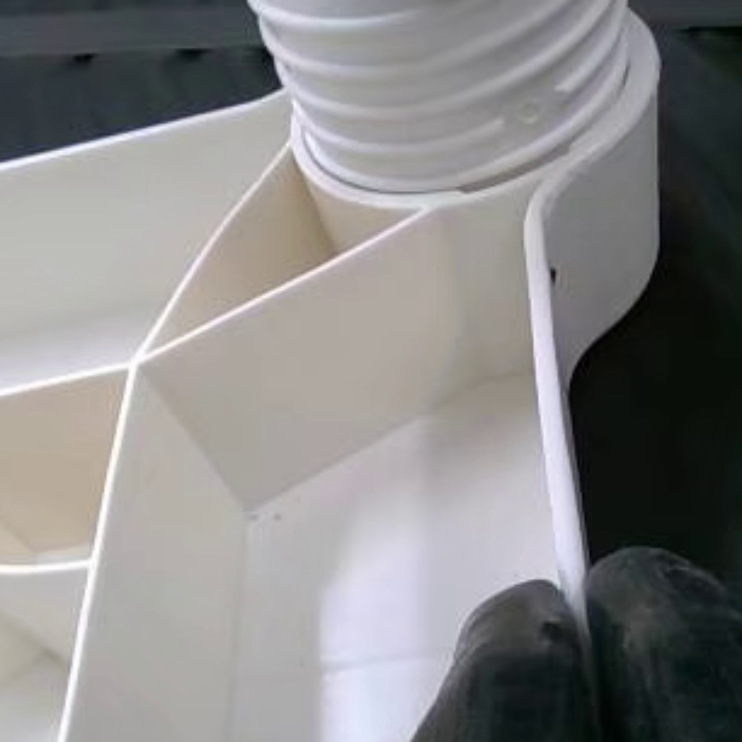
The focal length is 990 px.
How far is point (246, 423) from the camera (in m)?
0.166
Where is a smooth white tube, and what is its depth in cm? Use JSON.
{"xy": [449, 71], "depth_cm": 14.0}
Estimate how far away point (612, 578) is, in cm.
8.2
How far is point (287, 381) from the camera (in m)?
0.164
